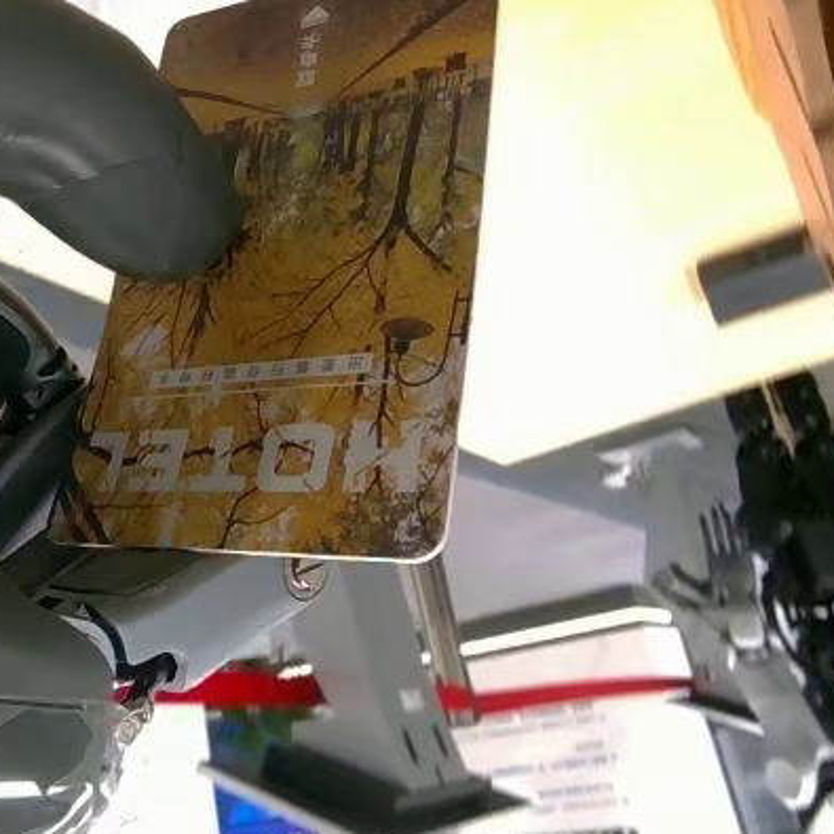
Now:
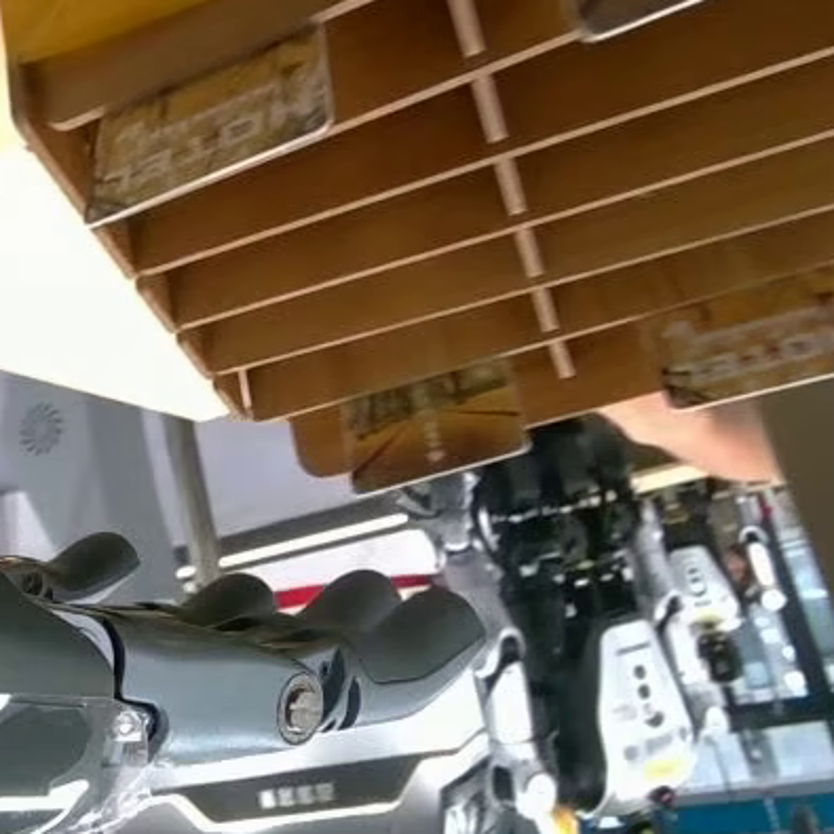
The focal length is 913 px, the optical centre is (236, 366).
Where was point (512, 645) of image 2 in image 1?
[832, 770]
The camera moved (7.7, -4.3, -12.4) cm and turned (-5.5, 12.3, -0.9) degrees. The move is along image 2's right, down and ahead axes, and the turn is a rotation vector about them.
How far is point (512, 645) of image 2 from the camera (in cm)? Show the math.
In image 1: (832, 770)
Lens distortion: too large to triangulate
Depth by eye ≈ 200.4 cm
